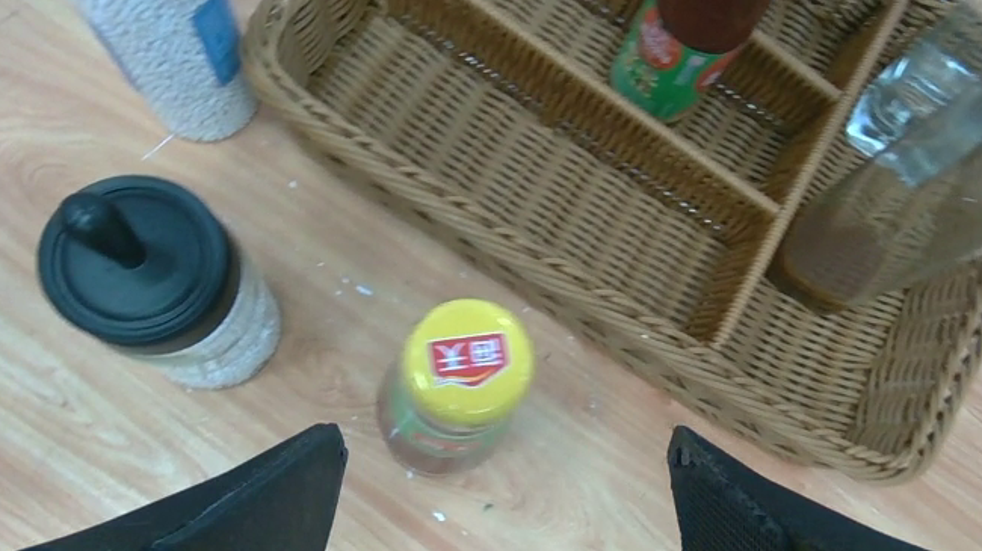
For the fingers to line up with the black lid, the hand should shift 5.0 inches left.
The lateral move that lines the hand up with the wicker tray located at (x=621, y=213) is 2.4 inches right.
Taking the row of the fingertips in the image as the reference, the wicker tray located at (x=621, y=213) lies above it.
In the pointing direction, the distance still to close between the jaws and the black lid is 3.3 inches.
